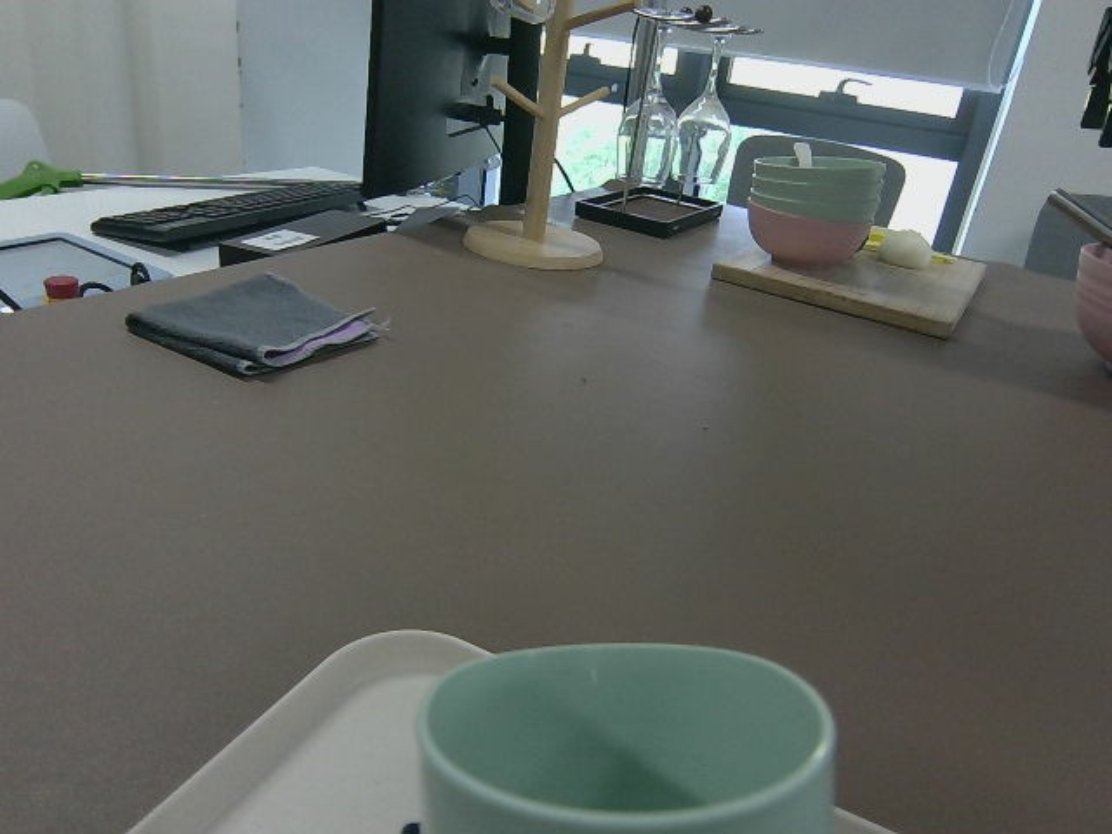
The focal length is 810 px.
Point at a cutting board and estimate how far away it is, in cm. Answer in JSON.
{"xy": [925, 299], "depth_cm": 80.4}
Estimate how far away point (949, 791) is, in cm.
27.2
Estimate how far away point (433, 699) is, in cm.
17.0
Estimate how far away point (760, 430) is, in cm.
51.6
